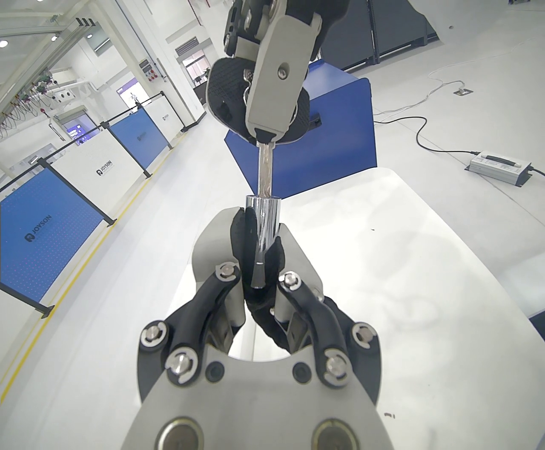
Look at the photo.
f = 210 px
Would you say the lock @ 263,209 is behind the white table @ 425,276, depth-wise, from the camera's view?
no
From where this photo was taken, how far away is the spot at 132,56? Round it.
The camera is 444 centimetres from the spot at 132,56.
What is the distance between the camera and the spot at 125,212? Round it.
I'd estimate 322 centimetres.
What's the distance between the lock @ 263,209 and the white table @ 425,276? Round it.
They're about 35 centimetres apart.
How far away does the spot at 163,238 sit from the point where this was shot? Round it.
Roughly 209 centimetres from the viewpoint.
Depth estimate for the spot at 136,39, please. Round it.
Depth: 432 centimetres.
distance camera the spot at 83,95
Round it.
The spot at 83,95 sits about 518 centimetres away.
